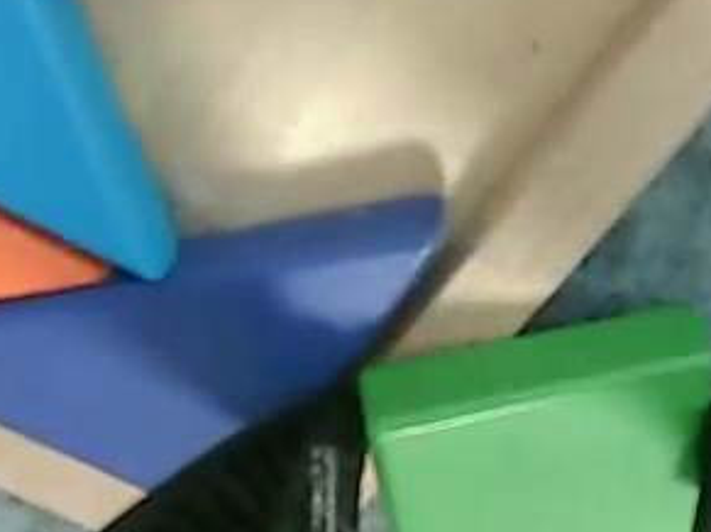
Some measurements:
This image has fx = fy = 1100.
distance between the spot at pixel [392, 355] and the green square at [543, 433] (cm): 2
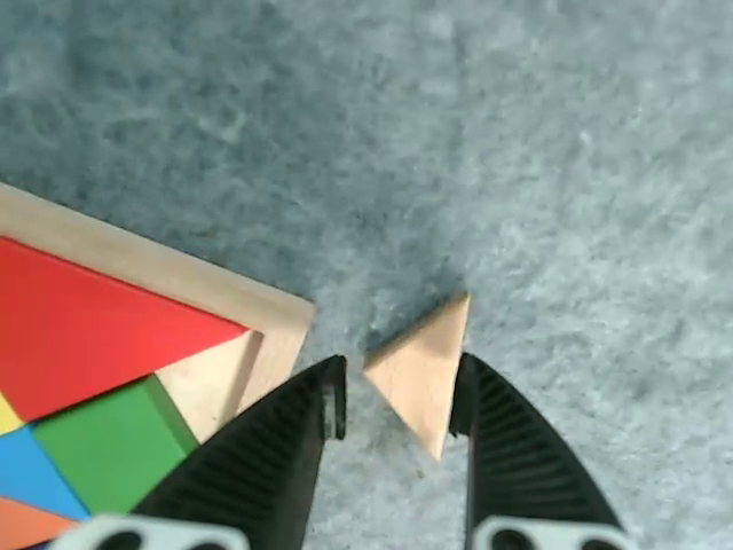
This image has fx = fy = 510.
distance between the wooden triangle at [420, 370] and the tray at [172, 275] (cm): 7
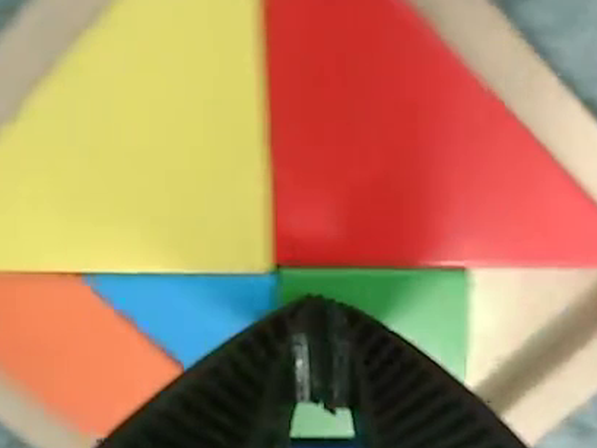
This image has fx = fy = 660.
distance between the yellow triangle at [130, 121] and the spot at pixel [438, 301] (cm): 6
